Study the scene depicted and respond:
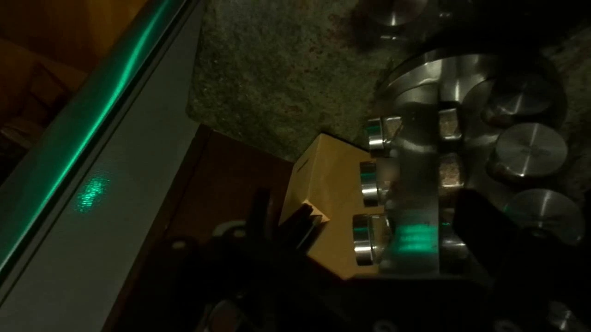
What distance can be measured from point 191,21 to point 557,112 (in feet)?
2.031

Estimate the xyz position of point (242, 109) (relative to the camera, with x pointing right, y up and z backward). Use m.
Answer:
(-0.077, 0.080, -0.474)

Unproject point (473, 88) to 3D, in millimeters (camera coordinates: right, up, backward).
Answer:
(170, 76, -330)

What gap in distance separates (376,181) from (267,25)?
0.643 feet

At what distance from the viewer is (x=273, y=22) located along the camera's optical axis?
0.347m

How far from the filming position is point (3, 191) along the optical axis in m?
0.423

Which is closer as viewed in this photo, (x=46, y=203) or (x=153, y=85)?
(x=46, y=203)

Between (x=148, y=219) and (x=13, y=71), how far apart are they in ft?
7.949

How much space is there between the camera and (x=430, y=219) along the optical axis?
0.268 meters

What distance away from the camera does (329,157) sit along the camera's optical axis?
1.491 feet

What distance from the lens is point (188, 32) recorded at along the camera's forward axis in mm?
646

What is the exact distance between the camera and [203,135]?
1.700ft

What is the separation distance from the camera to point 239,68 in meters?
0.411

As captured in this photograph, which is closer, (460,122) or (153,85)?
(460,122)

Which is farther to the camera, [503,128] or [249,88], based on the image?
[249,88]

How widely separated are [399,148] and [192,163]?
301 mm

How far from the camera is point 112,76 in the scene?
1.770 ft

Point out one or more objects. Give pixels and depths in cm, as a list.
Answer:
- metal spice rack (418, 184): 28.7 cm
- grey panel (134, 184): 46.6 cm
- wooden knife block (336, 180): 44.1 cm
